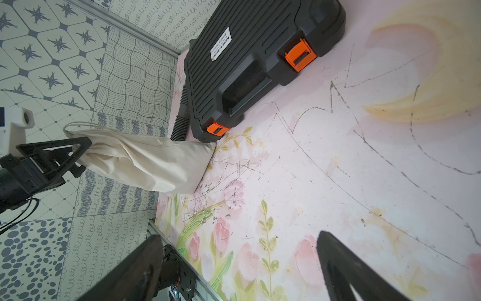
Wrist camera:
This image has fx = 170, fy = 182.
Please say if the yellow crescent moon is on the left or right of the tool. right
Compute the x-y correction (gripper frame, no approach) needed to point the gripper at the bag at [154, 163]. 0.207 m to the left, 0.129 m down
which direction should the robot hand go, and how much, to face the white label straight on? 0.035 m to the left, 0.119 m up
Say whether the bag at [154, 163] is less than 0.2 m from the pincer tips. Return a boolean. false
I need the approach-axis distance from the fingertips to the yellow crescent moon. about 0.134 m
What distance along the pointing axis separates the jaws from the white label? about 0.378 m
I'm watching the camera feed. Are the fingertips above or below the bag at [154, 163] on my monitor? below
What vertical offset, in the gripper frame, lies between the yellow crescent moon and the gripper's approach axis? 0.041 m up
